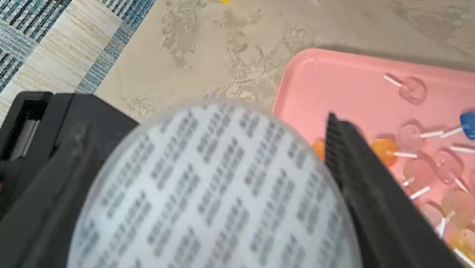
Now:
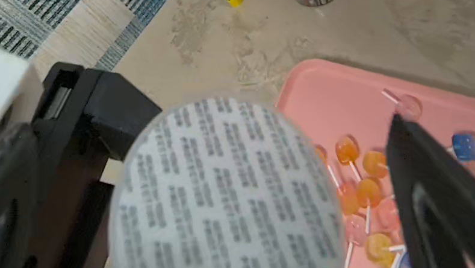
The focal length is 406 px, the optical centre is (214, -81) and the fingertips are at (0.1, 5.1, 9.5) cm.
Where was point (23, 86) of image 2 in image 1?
out of view
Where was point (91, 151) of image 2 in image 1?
[66, 192]
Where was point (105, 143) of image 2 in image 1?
[81, 180]
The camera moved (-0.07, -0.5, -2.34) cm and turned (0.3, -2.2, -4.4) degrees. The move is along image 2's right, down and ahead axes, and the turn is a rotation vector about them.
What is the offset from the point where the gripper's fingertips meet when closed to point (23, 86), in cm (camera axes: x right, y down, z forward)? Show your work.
Match in image 1: out of view, so can't triangulate
Depth by eye ≈ 10.6 cm
Right of the camera ≈ -5.0 cm
Down from the camera ≈ 4.1 cm
Offset = (right, down, depth) − fingertips = (-5.0, 4.1, 10.6) − (0.1, 5.1, 9.5) = (-5.1, -1.0, 1.1) cm
Would the fingertips close on that exact spot? no
